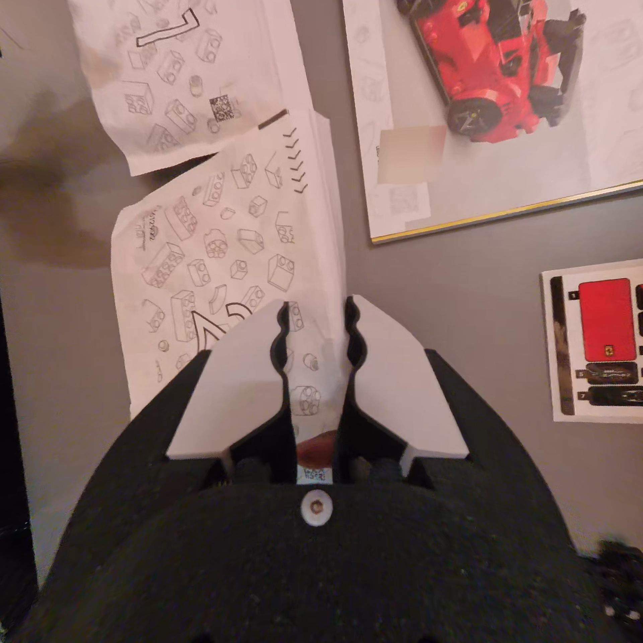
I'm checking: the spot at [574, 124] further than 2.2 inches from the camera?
yep
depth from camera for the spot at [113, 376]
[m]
0.222
